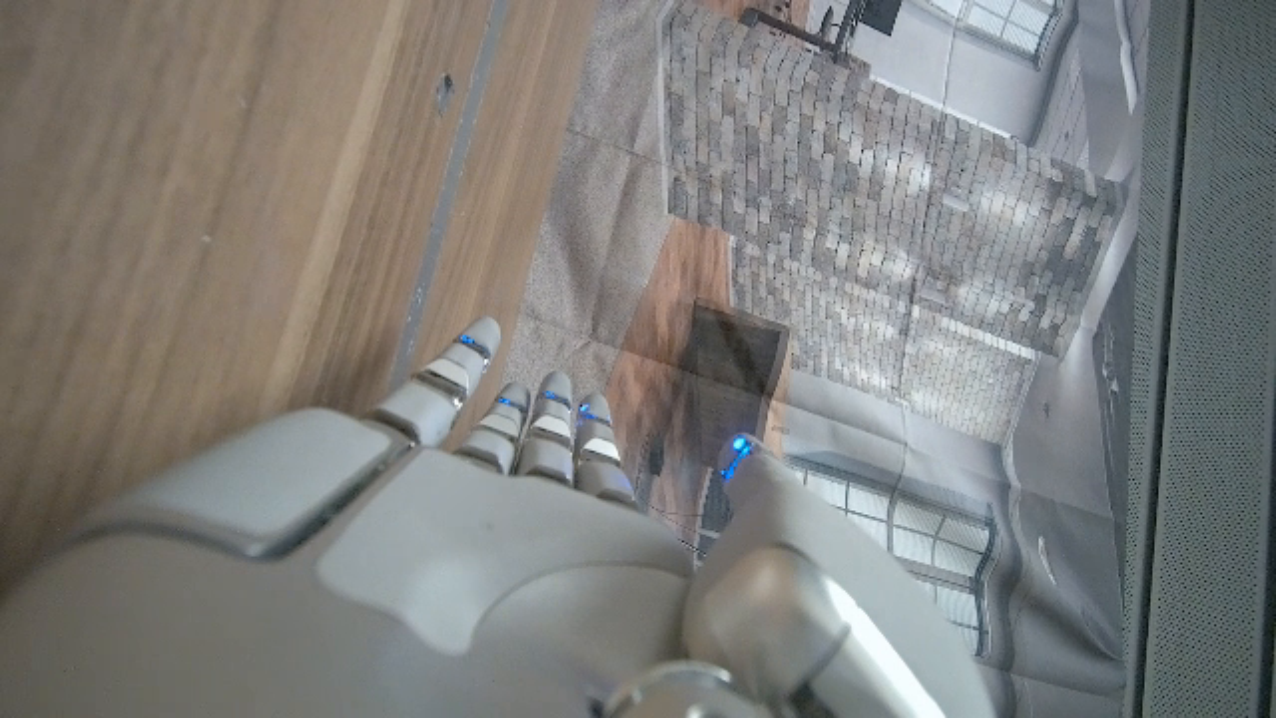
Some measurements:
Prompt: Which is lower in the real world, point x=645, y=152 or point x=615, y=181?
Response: point x=615, y=181

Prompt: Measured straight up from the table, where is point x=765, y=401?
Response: about 30.0 cm

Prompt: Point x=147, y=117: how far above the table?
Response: about 0.0 cm

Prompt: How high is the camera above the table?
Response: about 8.9 cm

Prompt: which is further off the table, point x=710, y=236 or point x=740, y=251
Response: point x=740, y=251

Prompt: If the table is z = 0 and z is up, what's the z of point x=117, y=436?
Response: about 0.0 cm

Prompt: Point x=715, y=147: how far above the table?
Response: about 17.8 cm

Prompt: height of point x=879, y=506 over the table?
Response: about 46.9 cm

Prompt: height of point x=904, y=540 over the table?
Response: about 51.0 cm

